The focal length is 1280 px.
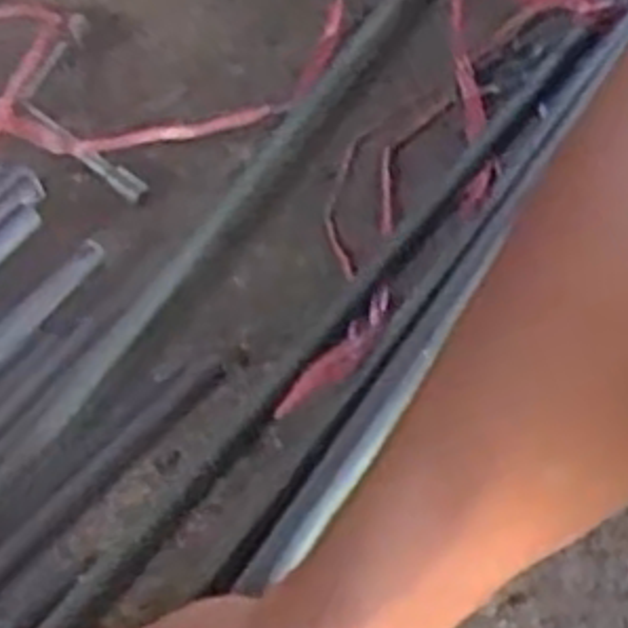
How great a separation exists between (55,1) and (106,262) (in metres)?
0.245

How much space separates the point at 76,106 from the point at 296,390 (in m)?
0.262

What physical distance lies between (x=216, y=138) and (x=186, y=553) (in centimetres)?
23.4

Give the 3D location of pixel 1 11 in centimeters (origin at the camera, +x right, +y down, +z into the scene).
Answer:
(-18.9, -18.3, 79.7)

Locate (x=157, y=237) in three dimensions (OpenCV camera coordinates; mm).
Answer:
(-81, -39, 668)

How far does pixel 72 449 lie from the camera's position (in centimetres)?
57.4

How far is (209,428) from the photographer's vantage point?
0.575 metres

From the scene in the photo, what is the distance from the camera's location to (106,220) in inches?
26.03

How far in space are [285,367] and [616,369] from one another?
0.941 ft

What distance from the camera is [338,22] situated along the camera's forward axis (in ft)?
2.383

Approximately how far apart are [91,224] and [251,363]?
122mm

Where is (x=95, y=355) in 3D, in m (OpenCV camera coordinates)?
(-0.102, 0.020, 0.609)

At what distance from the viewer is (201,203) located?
676 millimetres

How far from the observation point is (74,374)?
60.1cm

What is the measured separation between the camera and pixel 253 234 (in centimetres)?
64.5

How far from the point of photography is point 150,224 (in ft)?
2.190

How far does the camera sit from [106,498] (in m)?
0.559
